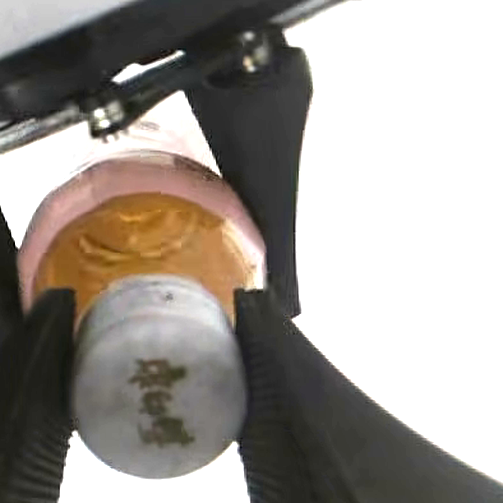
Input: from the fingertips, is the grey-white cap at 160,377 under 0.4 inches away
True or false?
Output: false
